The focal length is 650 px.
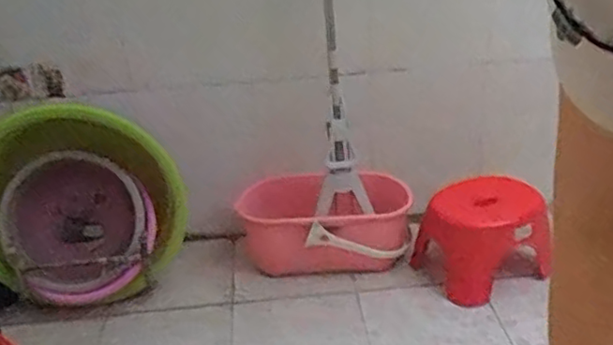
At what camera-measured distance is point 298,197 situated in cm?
162.0

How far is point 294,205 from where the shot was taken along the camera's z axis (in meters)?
1.592

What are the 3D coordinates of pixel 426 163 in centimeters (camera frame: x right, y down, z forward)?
(32.5, -2.4, 177.9)

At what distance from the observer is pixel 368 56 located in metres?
1.677

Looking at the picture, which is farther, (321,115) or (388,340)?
(321,115)

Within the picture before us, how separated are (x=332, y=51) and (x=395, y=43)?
239 millimetres

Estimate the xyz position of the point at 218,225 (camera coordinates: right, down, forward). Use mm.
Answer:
(-245, 148, 1831)

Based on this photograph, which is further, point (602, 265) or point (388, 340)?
point (388, 340)

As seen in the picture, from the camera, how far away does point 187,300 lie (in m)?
1.615

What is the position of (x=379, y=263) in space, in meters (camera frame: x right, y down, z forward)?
(0.187, 0.235, 1.681)

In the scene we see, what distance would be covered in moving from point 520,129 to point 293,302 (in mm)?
851

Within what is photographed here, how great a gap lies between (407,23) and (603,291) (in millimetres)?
1489

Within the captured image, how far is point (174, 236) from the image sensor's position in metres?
1.690

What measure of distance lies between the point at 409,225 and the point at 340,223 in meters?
0.210

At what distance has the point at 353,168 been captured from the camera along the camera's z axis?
1.654 meters

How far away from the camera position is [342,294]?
1566 mm

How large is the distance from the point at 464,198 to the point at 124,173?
82.4 centimetres

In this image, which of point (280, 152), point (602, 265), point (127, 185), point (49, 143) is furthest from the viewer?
point (280, 152)

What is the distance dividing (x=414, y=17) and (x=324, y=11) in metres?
0.322

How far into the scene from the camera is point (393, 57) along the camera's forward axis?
174.7cm

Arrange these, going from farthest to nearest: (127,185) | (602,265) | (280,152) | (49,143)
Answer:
(280,152) > (127,185) > (49,143) > (602,265)

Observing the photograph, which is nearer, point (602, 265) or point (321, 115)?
point (602, 265)

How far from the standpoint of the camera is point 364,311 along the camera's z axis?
4.928ft
